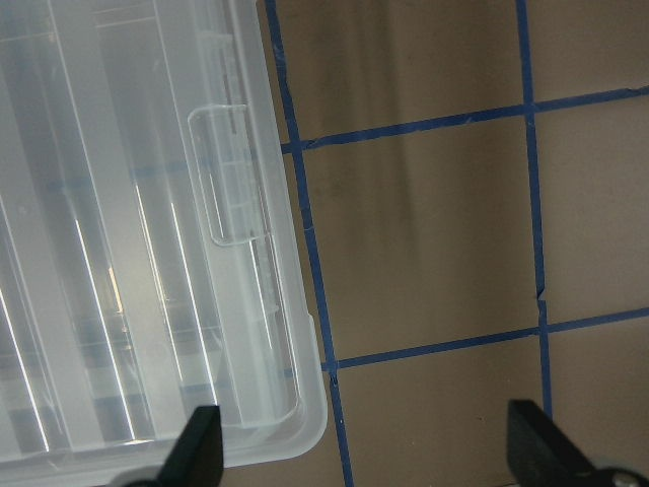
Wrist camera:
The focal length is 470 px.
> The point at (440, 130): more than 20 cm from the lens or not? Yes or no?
yes
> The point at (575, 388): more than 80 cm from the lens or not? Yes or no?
no
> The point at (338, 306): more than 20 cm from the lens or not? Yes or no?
yes
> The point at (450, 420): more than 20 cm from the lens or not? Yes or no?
yes
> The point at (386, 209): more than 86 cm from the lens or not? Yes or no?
no
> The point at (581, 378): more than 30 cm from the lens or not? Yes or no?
yes
